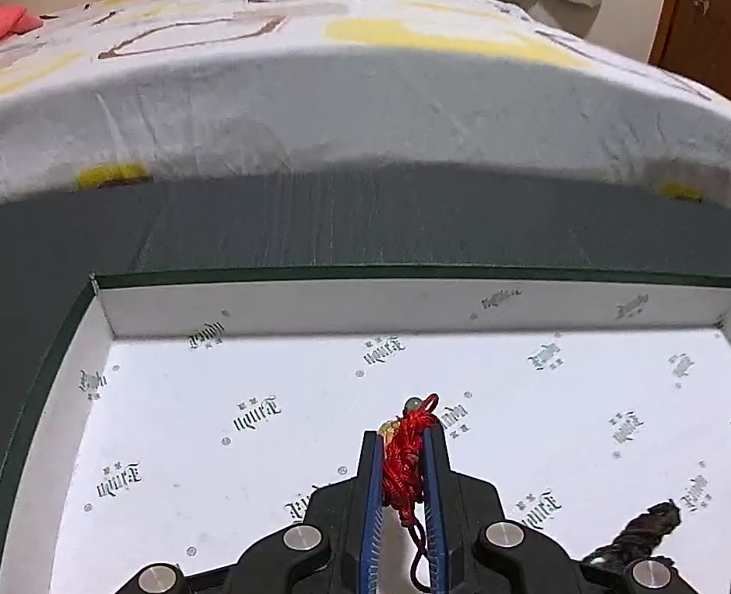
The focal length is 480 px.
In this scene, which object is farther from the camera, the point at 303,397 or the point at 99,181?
the point at 99,181

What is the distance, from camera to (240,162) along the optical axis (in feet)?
1.247

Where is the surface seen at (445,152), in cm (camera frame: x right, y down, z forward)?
(6.7, -12.5, 39.0)

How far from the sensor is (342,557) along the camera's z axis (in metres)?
0.076

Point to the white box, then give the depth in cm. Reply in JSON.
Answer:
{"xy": [274, 319], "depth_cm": 19.8}

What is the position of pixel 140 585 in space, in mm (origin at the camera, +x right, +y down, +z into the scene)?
(-38, 46, 61)

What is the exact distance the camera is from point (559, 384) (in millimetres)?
187

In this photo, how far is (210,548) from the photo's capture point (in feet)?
0.430

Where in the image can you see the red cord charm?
(408, 451)

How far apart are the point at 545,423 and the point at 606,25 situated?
6.695 ft

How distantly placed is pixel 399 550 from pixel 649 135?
445 mm

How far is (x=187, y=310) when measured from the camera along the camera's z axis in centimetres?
19.3

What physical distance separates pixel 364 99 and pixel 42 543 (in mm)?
369

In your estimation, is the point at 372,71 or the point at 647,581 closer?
the point at 647,581

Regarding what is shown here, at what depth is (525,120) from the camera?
1.257 feet

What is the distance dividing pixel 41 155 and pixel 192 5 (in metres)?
0.613

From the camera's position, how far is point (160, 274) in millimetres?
184

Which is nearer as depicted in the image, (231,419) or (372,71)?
(231,419)

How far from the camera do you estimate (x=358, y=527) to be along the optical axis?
8.2 cm
